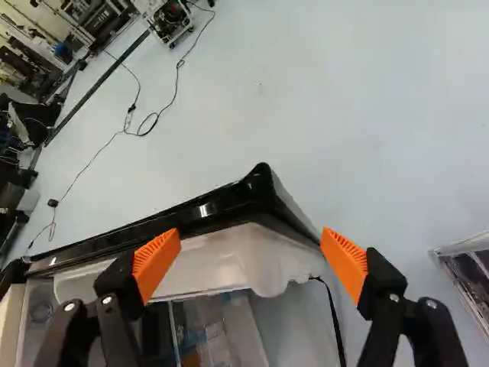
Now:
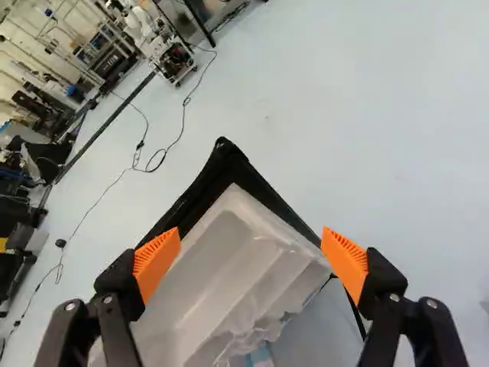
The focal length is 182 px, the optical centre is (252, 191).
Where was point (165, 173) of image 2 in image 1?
[157, 137]
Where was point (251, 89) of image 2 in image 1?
[248, 54]
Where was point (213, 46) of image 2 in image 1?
[211, 5]
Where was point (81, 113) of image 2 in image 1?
[69, 74]
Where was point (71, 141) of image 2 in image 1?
[60, 103]
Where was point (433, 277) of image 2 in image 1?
[390, 231]
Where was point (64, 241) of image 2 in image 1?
[56, 201]
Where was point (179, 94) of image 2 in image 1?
[173, 56]
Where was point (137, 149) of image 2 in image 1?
[129, 112]
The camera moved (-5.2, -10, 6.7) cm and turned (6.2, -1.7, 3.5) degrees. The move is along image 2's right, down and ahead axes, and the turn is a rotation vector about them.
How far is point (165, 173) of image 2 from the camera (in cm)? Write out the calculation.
In image 1: (157, 137)
Lens distortion: small
Corrected for the turn = (157, 137) rotated by (-6.2, 1.7, -3.5) degrees = (164, 164)
Parallax in y = 164 - 173 = -9 px, too small to triangulate
Depth by eye ≈ 182.0 cm
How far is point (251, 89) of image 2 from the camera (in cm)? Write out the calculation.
In image 1: (248, 54)
Lens distortion: small
Corrected for the turn = (248, 54) rotated by (-6.2, 1.7, -3.5) degrees = (246, 83)
Parallax in y = 83 - 89 = -6 px, too small to triangulate
Depth by eye ≈ 171.2 cm
